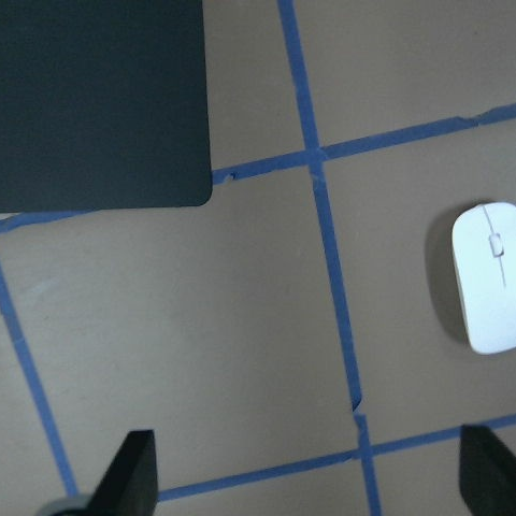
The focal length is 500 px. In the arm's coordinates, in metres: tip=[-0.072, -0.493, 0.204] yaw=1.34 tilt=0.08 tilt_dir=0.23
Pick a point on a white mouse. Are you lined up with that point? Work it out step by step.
White mouse: pixel (493, 241)
Spot straight below the gripper: (273, 283)
Error right in the image ≈ 0.152 m
Error up in the image ≈ 0.031 m
Image right, in the arm's axes = (cos(yaw), sin(yaw)) = (cos(1.34), sin(1.34)) = (0.229, 0.973)
Image up, in the arm's axes = (-sin(yaw), cos(yaw)) = (-0.973, 0.229)
Move = error right * image right + error up * image up = 0.152 * (0.229, 0.973) + 0.031 * (-0.973, 0.229) = (0.005, 0.155) m
Goal = tip + move = (-0.072, -0.493) + (0.005, 0.155) = (-0.067, -0.338) m
Distance to move = sqrt(0.005^2 + 0.155^2) = 0.155 m
Lined up (within 0.02 m)? 0.155 >= 0.02, so no
